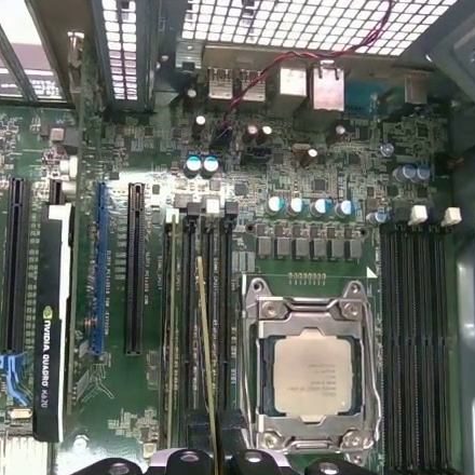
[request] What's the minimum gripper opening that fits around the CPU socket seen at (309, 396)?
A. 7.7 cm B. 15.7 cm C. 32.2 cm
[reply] A.
